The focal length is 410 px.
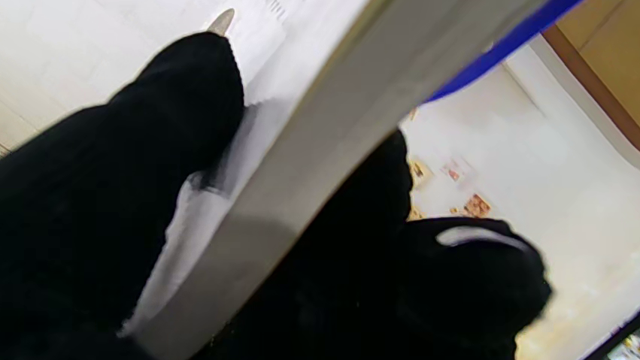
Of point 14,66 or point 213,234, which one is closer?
point 213,234

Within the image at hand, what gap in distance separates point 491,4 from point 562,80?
2.310 ft

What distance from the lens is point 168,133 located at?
0.073 meters

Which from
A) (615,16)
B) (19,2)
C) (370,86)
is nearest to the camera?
(370,86)

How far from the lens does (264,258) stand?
0.267ft

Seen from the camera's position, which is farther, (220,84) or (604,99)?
(604,99)

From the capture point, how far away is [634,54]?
675 millimetres

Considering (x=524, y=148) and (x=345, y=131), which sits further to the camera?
(x=524, y=148)

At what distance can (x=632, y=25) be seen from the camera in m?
0.663

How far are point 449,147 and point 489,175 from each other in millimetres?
82

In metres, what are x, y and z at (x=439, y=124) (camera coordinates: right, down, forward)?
(0.182, -0.086, 0.664)

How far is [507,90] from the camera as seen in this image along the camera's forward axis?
0.666m

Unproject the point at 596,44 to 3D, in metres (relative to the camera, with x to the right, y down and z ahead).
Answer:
(0.414, -0.205, 0.671)

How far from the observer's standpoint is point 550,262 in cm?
72.7

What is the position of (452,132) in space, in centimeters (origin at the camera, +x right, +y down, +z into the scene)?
(20.3, -7.4, 66.8)

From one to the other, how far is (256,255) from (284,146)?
0.023m

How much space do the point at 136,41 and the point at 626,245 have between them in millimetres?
840

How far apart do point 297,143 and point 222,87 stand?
1.01 inches

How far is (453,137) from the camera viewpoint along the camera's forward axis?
67.0 cm

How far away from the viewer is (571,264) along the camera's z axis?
730 mm

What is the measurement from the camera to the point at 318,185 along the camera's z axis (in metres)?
0.078

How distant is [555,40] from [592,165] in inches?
8.13

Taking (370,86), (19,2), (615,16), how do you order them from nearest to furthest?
(370,86)
(19,2)
(615,16)
